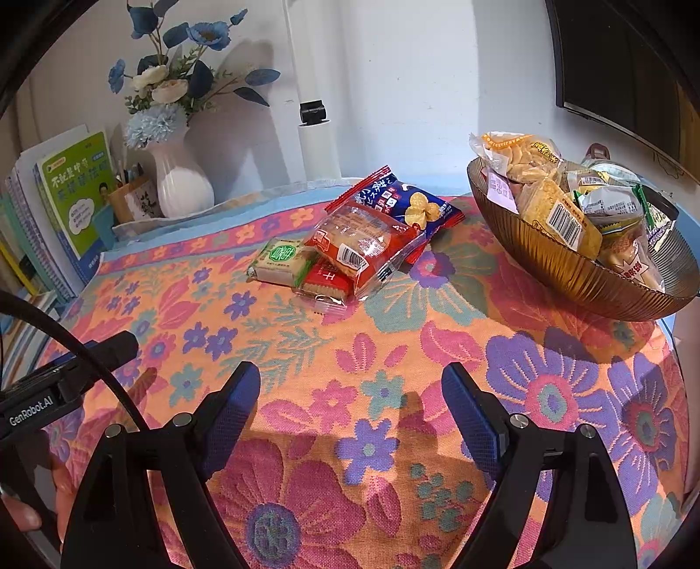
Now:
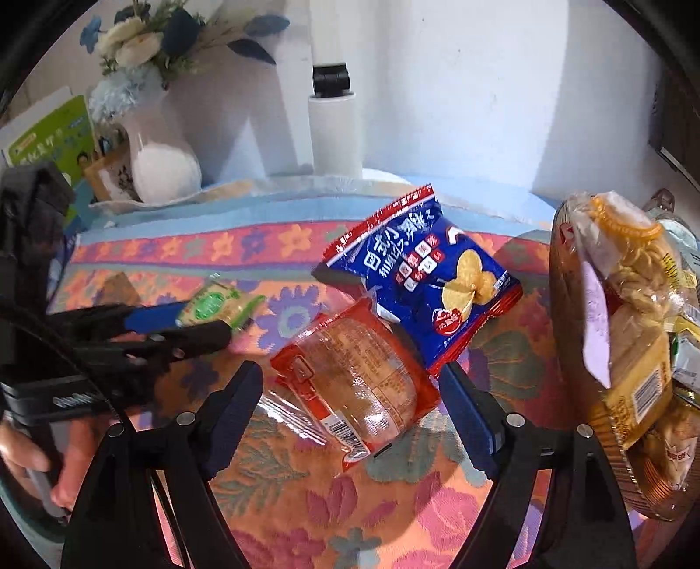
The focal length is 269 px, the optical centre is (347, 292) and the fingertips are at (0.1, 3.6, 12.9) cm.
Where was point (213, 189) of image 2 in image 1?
[227, 202]
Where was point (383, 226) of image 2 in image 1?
[360, 189]
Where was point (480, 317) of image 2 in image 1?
[434, 228]
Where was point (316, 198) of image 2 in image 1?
[312, 191]
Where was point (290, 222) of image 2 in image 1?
[296, 207]
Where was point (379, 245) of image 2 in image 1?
[359, 199]
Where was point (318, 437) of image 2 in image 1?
[339, 311]
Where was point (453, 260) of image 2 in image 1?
[407, 197]
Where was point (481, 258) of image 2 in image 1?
[426, 196]
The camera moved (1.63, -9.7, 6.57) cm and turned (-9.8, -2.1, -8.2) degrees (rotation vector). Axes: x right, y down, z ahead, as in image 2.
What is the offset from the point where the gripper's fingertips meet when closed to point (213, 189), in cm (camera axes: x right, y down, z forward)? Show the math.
Same point in image 1: (227, 202)
Lens distortion: large, but it has little effect on this depth
Without the rotation = (227, 202) rotated by (9.8, 2.1, 8.2) degrees = (248, 132)
Parallax in y = 132 - 189 = -57 px
Pixels from centre = 132 - 292 = -160 px
Depth = (focal length * move down - pixels from centre * move ahead) / parallax = (269 * (-9.7) - (-160) * 6.57) / (-57) = (-2609.3 - (-1051.2)) / (-57) = -1558.1 / (-57) = 27.3 cm
Right of the camera: about -15.9 cm
Down from the camera: about -12.2 cm
Offset = (right, down, depth) - fingertips = (-15.9, -12.2, 27.3) - (0.1, 3.6, 12.9) = (-16.0, -15.8, 14.4) cm
If I closed now, would that point be between the fingertips? no
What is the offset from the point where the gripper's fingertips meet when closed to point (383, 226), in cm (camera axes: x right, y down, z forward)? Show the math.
Same point in image 1: (360, 189)
Lens distortion: too large to triangulate
Estimated depth: about 16.3 cm
Right of the camera = (x - centre x) * depth / focal length = (383 - 347) * 16.3 / 269 = 2.2 cm
Down from the camera = (y - centre y) * depth / focal length = (226 - 292) * 16.3 / 269 = -4.0 cm
Offset = (right, down, depth) - fingertips = (2.2, -4.0, 16.3) - (0.1, 3.6, 12.9) = (2.1, -7.6, 3.4) cm
If I closed now, would that point be between the fingertips? no
